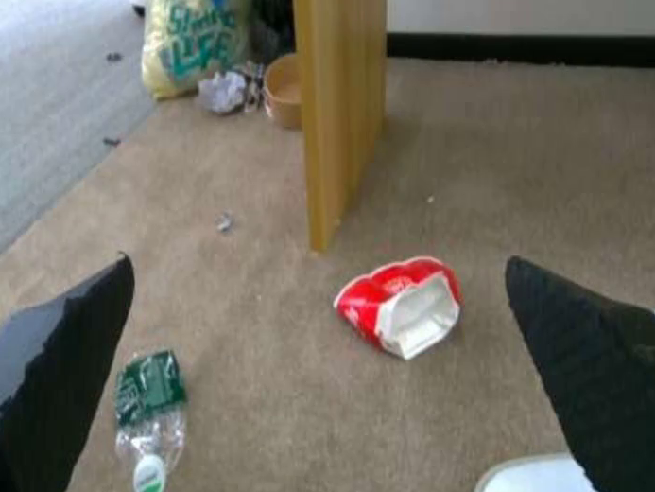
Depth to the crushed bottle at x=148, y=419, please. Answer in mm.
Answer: approx. 509 mm
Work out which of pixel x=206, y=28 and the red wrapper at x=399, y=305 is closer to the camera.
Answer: the red wrapper at x=399, y=305
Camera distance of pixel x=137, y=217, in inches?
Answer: approx. 32.2 in
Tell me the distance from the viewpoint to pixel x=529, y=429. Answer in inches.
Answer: approx. 19.5 in
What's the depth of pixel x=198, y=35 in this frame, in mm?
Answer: approx. 1096 mm
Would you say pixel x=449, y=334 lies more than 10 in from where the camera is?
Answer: yes
